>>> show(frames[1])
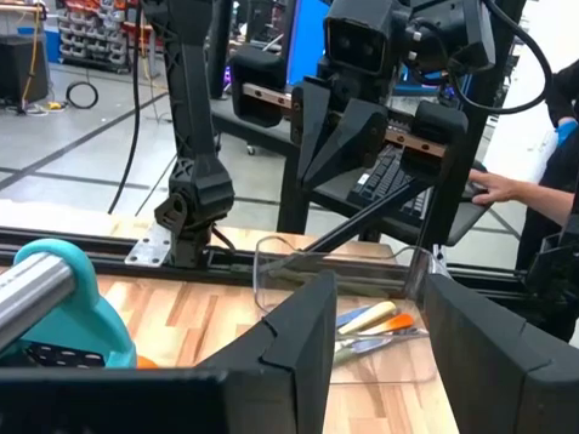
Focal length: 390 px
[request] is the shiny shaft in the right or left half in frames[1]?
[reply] left
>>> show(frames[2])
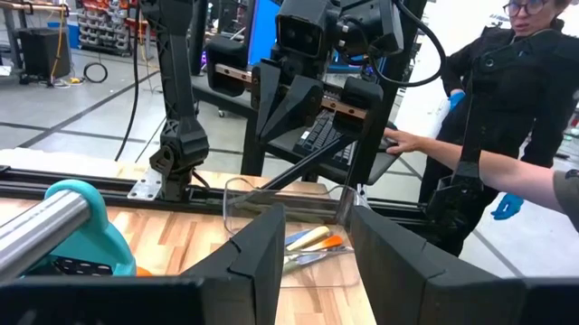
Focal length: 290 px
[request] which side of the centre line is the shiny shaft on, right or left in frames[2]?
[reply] left
